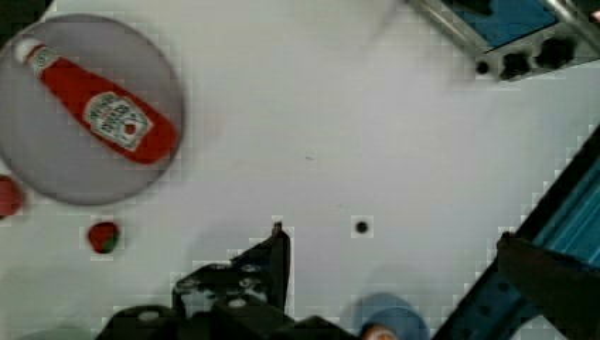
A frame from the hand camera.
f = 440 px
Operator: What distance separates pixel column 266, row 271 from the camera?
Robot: 0.122 meters
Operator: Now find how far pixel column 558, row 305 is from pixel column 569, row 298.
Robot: 0.007 meters
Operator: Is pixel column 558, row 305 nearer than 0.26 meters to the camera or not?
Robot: yes
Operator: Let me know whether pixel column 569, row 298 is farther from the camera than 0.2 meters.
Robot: no
